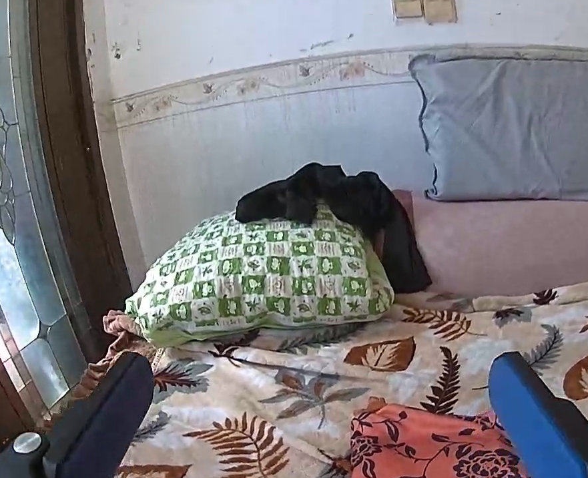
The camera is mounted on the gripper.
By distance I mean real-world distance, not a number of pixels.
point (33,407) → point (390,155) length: 1.201 meters
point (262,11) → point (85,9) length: 0.603 meters
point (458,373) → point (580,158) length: 0.640 meters
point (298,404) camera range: 0.612 meters
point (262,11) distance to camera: 1.042 meters
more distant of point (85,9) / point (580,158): Point (85,9)
